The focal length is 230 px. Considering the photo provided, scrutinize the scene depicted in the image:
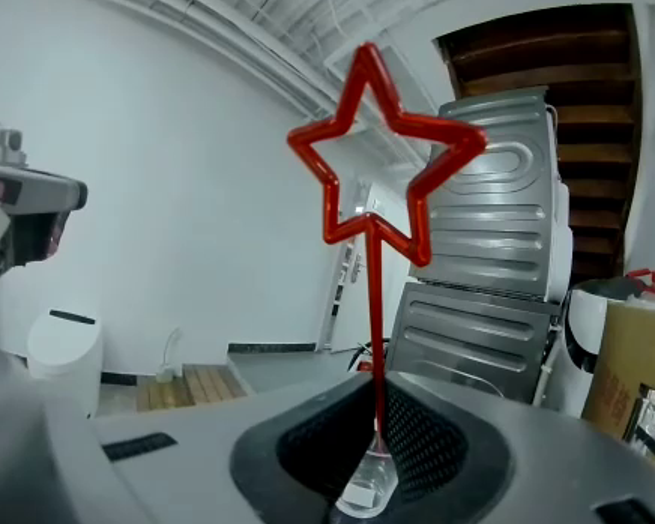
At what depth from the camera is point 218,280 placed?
70.47 inches

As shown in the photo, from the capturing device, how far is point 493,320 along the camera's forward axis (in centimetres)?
53.9

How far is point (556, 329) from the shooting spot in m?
0.433

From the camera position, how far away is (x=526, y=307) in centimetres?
47.2

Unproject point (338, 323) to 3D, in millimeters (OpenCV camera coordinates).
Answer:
(110, 676, 2465)

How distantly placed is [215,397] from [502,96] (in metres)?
2.179

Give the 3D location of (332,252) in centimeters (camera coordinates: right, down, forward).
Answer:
(5.2, -9.5, 241.4)

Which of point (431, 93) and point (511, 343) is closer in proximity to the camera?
point (511, 343)

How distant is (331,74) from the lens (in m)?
1.571

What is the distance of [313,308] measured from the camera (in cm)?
234.8

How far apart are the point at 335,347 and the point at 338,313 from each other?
0.408 meters

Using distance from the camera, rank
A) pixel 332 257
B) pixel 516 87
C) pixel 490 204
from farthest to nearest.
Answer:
pixel 332 257 > pixel 516 87 > pixel 490 204

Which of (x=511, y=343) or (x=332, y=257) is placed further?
(x=332, y=257)

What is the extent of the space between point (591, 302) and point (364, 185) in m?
2.321

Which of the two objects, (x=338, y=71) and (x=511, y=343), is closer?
(x=511, y=343)

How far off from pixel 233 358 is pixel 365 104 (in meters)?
2.446

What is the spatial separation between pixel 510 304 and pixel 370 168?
2.407m

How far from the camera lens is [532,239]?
0.487 meters

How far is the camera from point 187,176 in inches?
61.60

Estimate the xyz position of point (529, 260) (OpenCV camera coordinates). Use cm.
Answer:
(57.1, -0.5, 48.6)

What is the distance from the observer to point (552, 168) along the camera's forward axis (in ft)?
1.522

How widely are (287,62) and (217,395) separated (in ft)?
7.785

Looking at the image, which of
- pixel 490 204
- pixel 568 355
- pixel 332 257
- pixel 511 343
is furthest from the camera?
pixel 332 257
